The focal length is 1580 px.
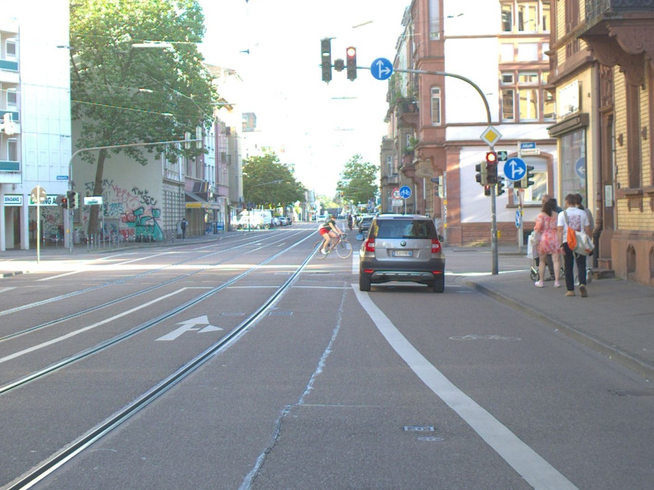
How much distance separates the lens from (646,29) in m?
26.1

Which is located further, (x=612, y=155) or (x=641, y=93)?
(x=612, y=155)

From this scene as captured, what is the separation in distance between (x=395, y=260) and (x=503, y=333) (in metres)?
12.4

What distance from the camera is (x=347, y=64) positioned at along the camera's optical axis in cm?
4023

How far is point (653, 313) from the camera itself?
70.2ft

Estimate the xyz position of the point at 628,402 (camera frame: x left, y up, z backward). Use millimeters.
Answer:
(-2579, -1337, -13540)

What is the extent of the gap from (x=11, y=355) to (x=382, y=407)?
7079 mm

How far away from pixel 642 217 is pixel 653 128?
1.77 meters

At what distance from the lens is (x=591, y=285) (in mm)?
27374

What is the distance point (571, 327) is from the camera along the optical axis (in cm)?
2130

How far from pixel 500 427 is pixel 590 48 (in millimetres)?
24149

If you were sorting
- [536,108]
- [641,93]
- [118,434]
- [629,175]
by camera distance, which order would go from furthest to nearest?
[536,108] → [629,175] → [641,93] → [118,434]

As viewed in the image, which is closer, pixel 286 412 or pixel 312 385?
pixel 286 412

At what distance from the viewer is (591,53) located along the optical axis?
112 feet

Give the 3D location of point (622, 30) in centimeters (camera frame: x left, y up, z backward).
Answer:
(-528, 381, -2830)

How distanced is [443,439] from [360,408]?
6.22 ft

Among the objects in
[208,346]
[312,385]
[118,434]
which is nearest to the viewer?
[118,434]

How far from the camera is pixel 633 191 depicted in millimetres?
31596

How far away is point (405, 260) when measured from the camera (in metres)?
32.7

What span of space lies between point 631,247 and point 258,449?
70.7 feet

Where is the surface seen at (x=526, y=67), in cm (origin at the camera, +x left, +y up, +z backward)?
(-925, 815, -7315)

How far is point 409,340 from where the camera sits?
19.5 m

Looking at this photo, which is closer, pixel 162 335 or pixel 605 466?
pixel 605 466
